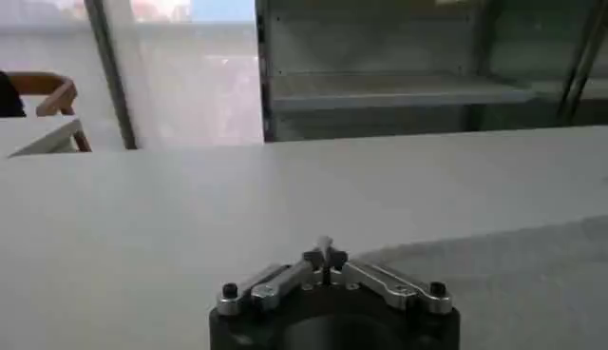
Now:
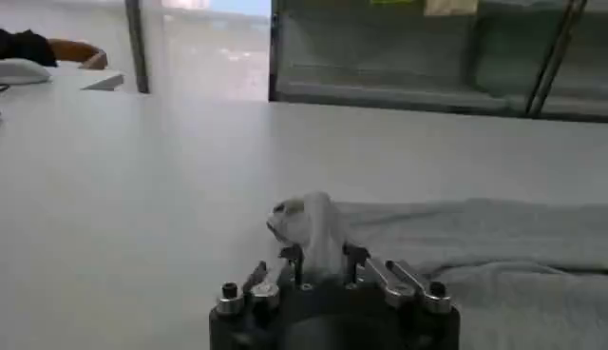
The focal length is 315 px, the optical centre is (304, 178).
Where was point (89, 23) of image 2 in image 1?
[54, 49]
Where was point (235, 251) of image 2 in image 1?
out of view
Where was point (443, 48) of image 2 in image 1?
[450, 37]
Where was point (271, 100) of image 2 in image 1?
[265, 122]
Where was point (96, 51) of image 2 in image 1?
[62, 82]
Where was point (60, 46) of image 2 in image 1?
[21, 81]
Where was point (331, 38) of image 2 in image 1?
[324, 39]
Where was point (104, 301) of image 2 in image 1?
out of view
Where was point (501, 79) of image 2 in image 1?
[523, 66]
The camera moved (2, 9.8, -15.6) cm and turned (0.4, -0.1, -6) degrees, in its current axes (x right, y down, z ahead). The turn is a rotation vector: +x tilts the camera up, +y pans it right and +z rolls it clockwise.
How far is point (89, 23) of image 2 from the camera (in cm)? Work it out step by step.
Match in image 1: (54, 49)
Lens distortion: small
With the camera's turn undone = (54, 49) rotated by (-0.4, 0.1, 6) degrees = (70, 26)
Parallax in x = 70 - 89 = -19 px
Pixels from centre = 70 - 304 = -234 px
Depth = (focal length * move right - pixels from centre * move ahead) / parallax = (315 * 2 - (-234) * (-15.6)) / (-19) = (630 - 3650.4) / (-19) = -3020.4 / (-19) = 159.0 cm
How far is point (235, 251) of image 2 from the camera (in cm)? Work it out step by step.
Match in image 1: out of view, so can't triangulate
Depth by eye: about 22.6 cm
